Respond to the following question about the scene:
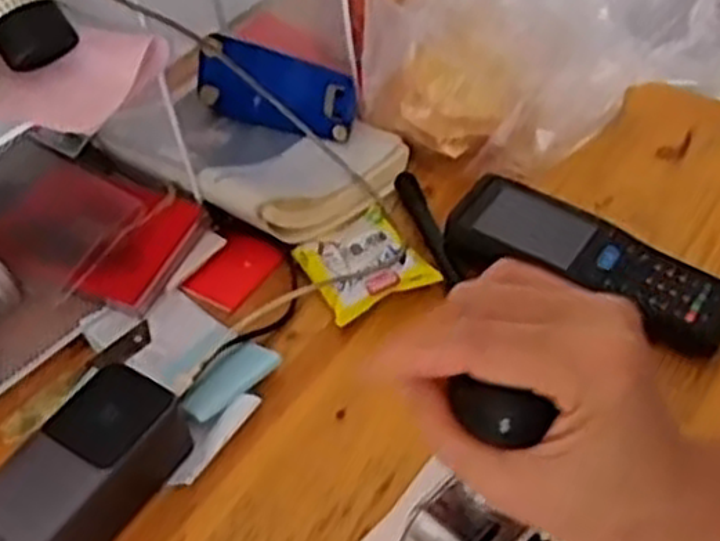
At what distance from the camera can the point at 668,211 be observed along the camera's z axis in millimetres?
636

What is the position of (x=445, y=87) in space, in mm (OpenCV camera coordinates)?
(58, -123, 643)

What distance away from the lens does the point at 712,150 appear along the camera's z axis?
0.680 meters

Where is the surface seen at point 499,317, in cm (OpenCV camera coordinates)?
(4.4, 1.5, 30.3)

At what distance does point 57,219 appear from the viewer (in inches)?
25.56

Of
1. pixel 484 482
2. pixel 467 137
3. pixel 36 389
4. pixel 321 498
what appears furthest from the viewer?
pixel 467 137

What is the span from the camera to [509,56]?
678 mm

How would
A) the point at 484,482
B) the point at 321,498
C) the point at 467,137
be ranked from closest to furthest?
the point at 484,482 → the point at 321,498 → the point at 467,137

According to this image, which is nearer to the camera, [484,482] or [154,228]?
[484,482]

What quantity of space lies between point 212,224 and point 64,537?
22.7cm

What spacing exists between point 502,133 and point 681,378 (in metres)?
0.205

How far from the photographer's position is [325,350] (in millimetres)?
570

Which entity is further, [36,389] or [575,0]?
[575,0]

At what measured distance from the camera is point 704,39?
701 mm

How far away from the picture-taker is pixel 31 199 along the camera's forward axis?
2.171 ft

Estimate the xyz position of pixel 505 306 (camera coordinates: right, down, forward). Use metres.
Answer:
(0.047, 0.012, 0.310)

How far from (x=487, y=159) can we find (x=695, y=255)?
0.152 meters

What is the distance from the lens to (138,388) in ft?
1.695

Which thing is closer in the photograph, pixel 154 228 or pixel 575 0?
pixel 154 228

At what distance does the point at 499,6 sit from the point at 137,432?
0.394 meters

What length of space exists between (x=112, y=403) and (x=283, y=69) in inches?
11.47

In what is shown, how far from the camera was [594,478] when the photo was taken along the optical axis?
29.9 cm

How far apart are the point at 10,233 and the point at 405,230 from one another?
268 millimetres
